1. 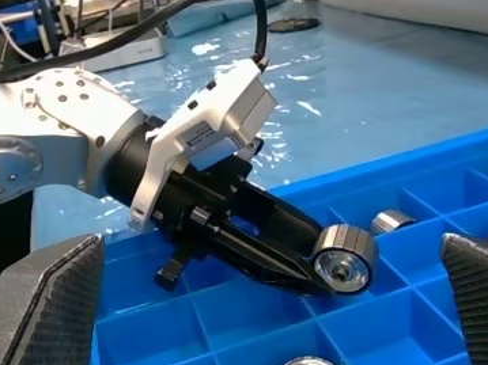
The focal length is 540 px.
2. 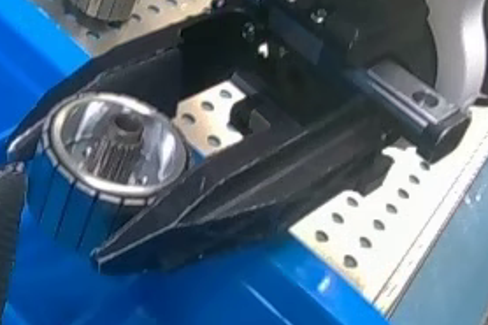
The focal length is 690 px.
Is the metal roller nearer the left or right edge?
Left.

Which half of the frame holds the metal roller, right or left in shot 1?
Right.

